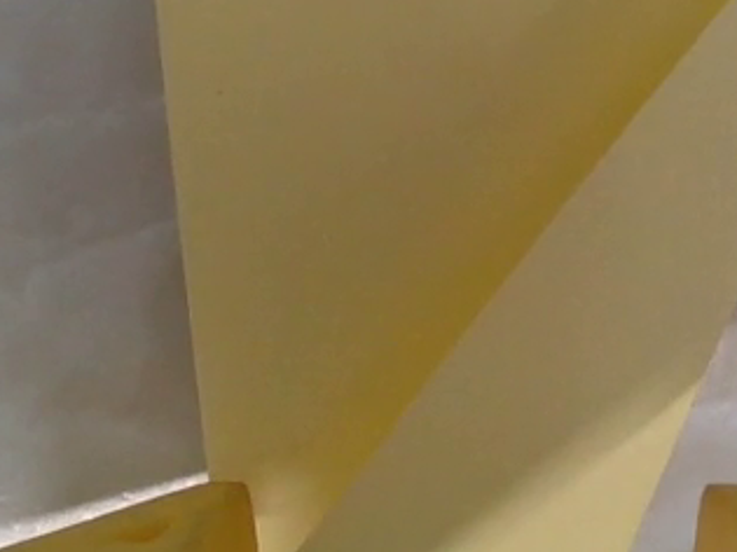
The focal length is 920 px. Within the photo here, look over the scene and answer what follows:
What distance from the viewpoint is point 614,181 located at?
8.8 centimetres

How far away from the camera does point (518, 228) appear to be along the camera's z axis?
10.0 cm

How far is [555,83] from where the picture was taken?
9.6cm

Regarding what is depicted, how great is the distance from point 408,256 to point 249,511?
0.099 feet

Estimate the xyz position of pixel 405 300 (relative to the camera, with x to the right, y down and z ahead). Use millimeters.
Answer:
(4, 3, 101)

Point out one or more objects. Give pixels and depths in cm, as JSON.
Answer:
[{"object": "paper", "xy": [429, 150], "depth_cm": 9.7}]

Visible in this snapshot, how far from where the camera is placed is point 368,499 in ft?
0.307

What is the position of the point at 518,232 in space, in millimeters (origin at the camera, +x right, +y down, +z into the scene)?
(17, -5, 100)

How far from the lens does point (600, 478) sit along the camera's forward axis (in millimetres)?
102

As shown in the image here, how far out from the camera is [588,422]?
0.322 ft

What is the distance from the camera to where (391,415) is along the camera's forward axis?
10.5cm

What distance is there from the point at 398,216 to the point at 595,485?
0.121 ft

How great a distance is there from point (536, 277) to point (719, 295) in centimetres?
2.3

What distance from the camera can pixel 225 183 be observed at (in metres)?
0.096

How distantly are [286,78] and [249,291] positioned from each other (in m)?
0.023
